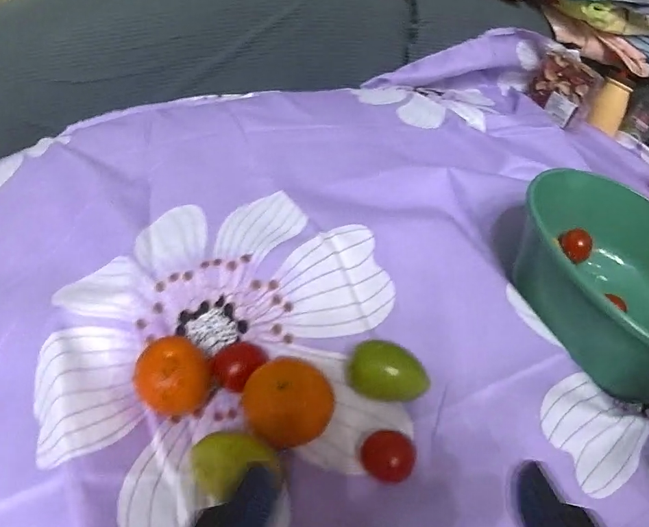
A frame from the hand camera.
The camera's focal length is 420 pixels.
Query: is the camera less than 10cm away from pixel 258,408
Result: no
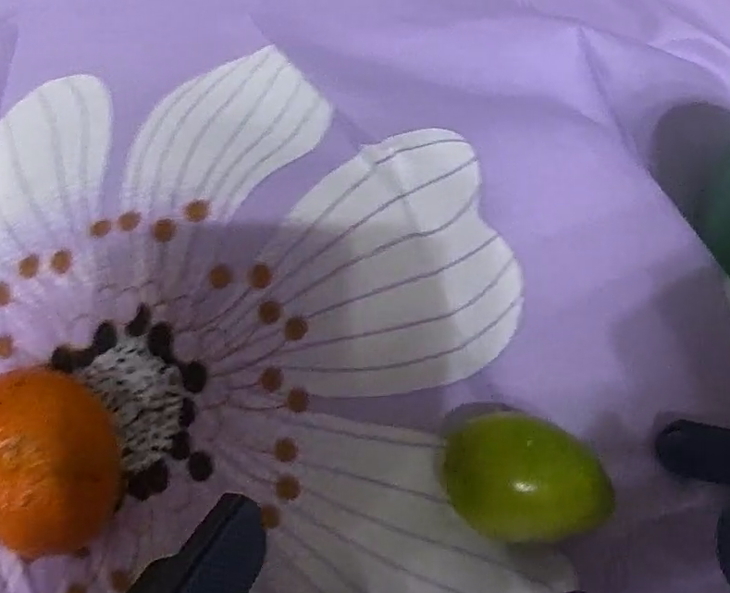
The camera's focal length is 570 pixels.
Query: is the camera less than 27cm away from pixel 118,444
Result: yes
